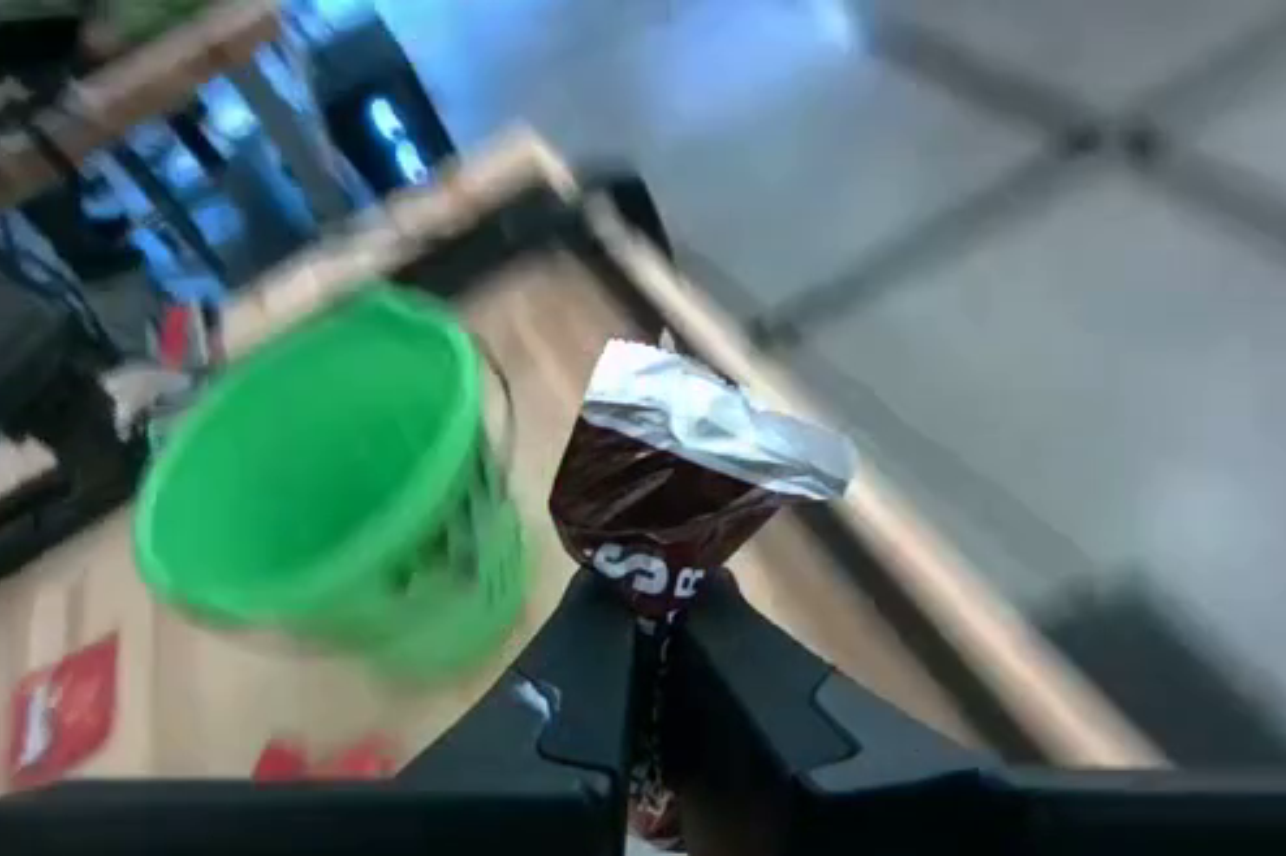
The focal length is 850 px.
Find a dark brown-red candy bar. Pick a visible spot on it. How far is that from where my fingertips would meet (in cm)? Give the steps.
Where the fingertips would meet: at (662, 605), depth: about 10.9 cm
Dark brown-red candy bar: at (683, 464), depth: about 8.9 cm
Ahead = object depth - fingertip depth = 8.9 - 10.9 = -2.0 cm
Right of the fingertips: about 0.0 cm
Down from the fingertips: about -1.8 cm
Total distance = sqrt(ahead^2 + right^2 + down^2) = sqrt((-2.0)^2 + 0.0^2 + (-1.8)^2) = 2.7 cm
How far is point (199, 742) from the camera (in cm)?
45.2
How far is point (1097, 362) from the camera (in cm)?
137.5
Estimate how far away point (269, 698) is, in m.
0.453
